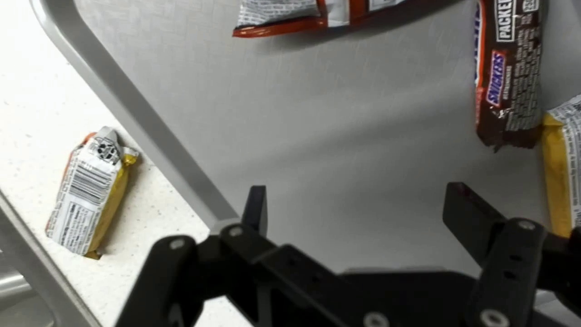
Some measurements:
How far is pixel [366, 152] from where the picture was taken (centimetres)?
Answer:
Approximately 24.4cm.
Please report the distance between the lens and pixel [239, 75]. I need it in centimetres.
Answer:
It's about 23.2cm away.
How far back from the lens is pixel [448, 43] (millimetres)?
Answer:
It's 211mm away.
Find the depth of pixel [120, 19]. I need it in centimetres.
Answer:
Somewhere near 22.6cm.
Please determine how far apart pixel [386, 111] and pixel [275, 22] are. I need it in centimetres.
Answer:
Approximately 10.0cm.
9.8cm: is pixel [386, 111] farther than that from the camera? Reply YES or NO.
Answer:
YES
